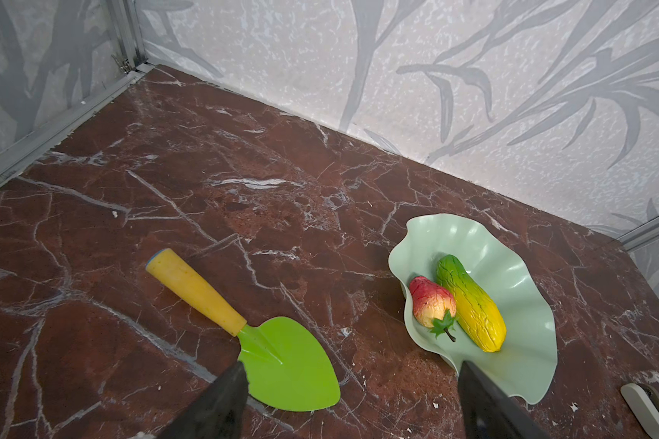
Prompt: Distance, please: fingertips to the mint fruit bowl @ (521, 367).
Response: 29.9 cm

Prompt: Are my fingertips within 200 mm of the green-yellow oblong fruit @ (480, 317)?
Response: no

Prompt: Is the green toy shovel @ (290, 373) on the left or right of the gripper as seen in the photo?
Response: left

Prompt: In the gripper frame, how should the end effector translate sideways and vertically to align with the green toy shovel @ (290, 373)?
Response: 5.8 cm left and 14.2 cm down

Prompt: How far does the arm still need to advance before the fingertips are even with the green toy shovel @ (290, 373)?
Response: 10.6 cm

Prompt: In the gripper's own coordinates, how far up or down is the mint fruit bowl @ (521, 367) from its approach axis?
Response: 17.9 cm down

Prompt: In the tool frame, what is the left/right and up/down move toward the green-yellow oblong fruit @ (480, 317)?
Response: 16.3 cm right and 14.9 cm down

